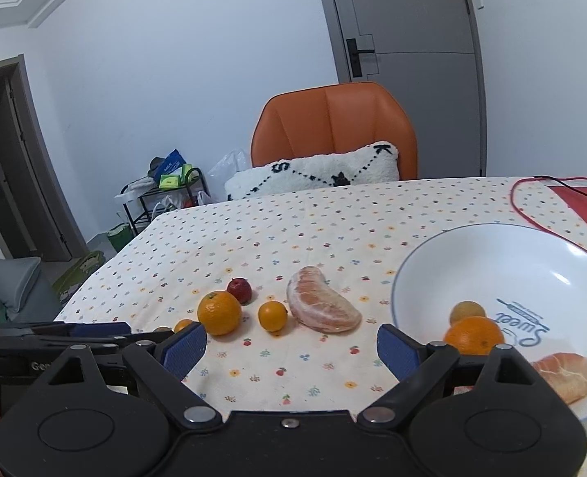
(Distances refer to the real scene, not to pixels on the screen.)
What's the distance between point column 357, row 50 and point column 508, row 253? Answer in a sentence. The segment joining point column 357, row 50 and point column 508, row 253 has a length of 1678mm.
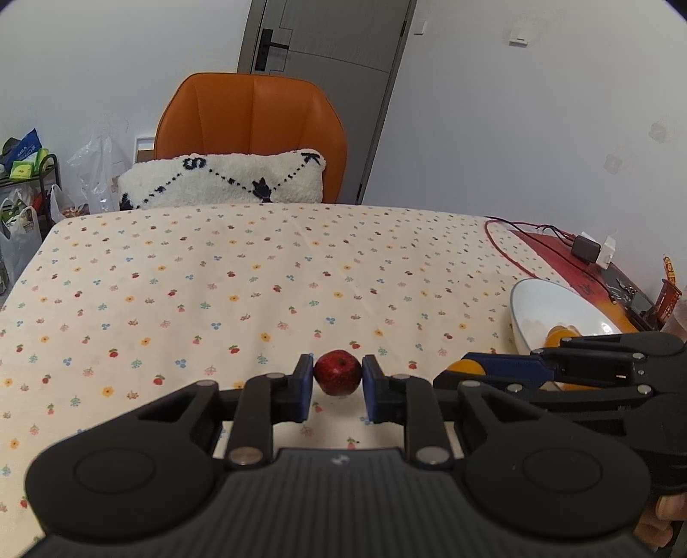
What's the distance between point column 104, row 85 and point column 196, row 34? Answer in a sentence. The segment joining point column 104, row 85 and point column 196, row 34 has a length of 532mm.
